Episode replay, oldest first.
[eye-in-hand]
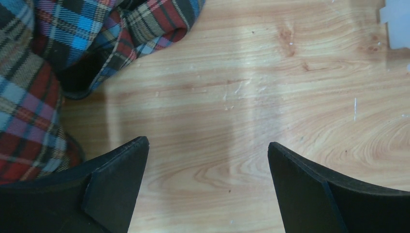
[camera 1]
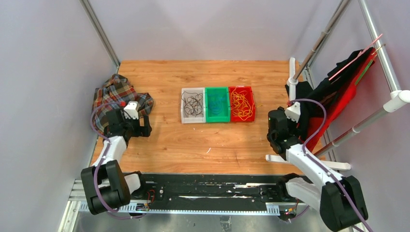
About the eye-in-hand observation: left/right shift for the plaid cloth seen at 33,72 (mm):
left by 85
